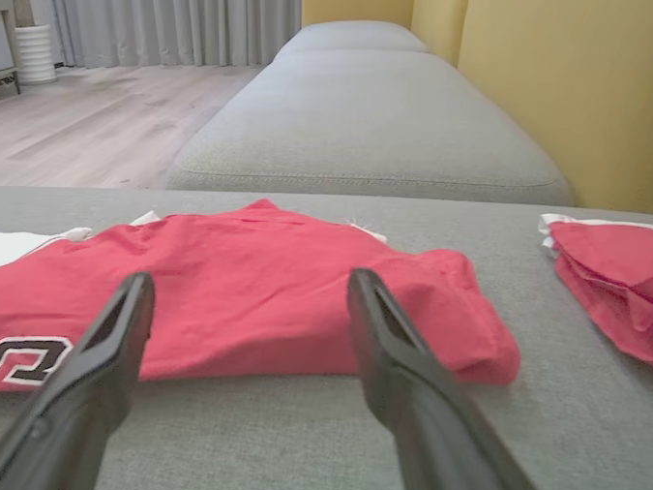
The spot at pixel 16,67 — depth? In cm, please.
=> 264.5 cm
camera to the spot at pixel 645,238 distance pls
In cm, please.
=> 32.9 cm
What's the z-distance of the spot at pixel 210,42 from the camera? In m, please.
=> 3.516 m
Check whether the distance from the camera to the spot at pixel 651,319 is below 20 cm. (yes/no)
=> No
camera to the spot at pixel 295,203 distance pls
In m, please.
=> 0.435 m
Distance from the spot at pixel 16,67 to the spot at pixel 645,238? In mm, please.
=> 3306 mm
